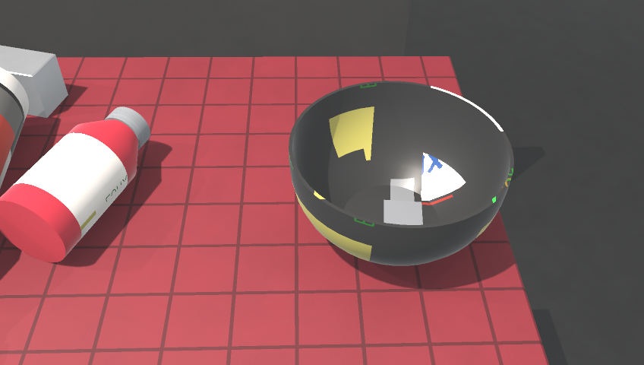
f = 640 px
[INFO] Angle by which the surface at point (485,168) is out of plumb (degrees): 20
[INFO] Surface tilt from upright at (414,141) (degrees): 32
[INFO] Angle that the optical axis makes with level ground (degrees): 44
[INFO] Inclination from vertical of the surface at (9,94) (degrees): 26
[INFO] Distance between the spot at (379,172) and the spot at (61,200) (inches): 8
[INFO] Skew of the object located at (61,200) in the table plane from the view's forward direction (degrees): 20
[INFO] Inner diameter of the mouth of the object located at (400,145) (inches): 5
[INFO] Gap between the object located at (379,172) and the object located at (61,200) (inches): 4
